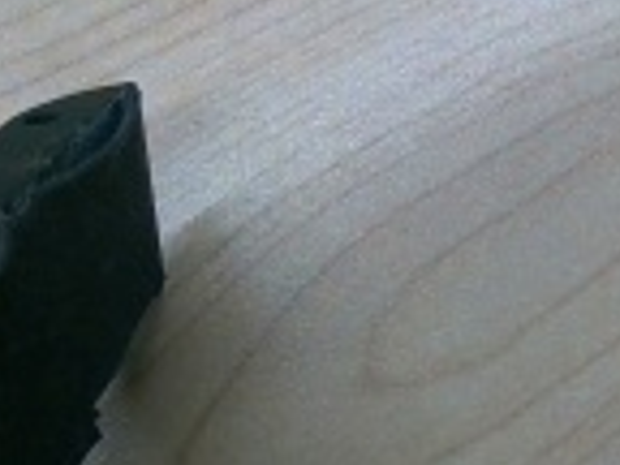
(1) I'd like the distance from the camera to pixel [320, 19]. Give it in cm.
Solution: 11 centimeters
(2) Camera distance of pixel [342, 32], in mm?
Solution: 113 millimeters
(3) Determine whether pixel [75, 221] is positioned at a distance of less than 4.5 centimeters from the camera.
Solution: No
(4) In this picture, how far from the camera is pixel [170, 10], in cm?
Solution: 12 centimeters
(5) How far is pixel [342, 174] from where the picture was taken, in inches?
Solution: 4 inches
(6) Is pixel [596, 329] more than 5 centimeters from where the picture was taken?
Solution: Yes
